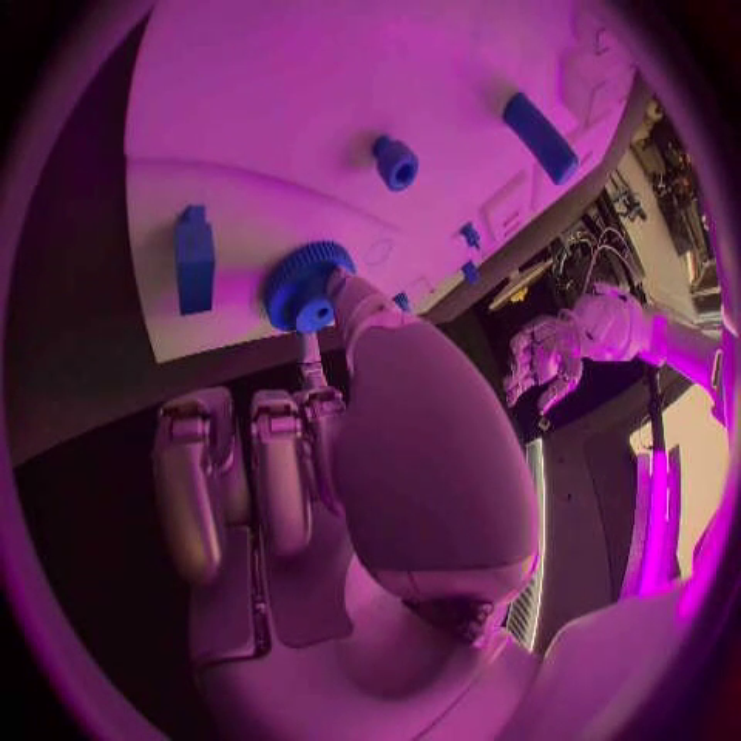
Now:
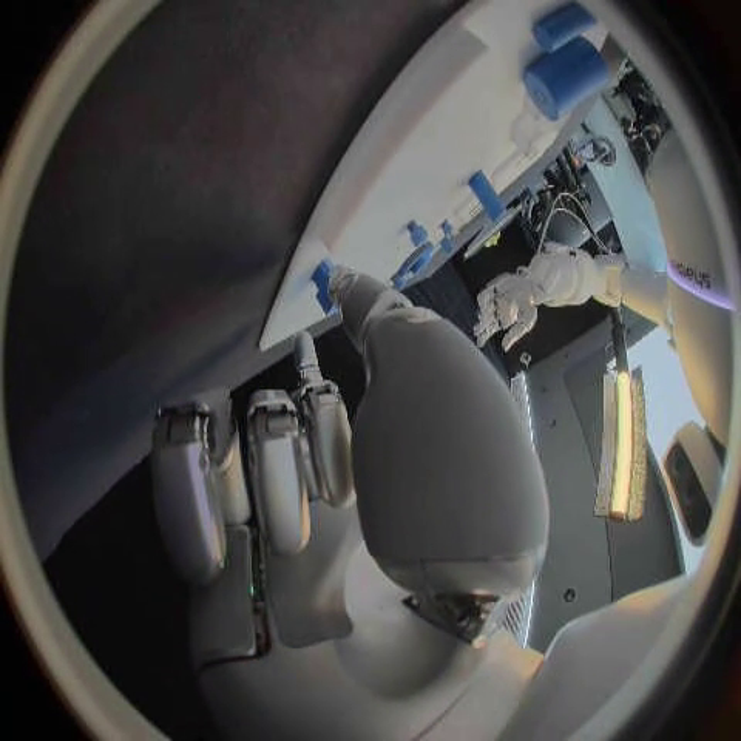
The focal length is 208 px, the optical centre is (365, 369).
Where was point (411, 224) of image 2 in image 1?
[381, 145]
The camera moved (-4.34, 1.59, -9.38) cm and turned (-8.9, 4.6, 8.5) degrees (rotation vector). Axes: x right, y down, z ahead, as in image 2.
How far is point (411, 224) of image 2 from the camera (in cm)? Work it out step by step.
Match in image 1: (381, 145)
Lens distortion: too large to triangulate
Depth ≈ 14.1 cm
